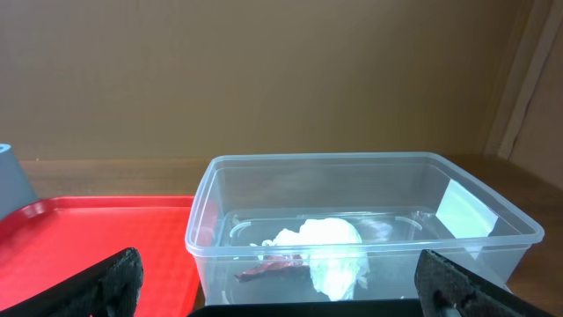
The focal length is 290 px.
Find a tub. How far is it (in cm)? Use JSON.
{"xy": [353, 163], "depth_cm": 39.9}
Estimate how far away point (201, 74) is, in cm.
56.0
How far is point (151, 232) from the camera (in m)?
0.393
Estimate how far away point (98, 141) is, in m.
0.609
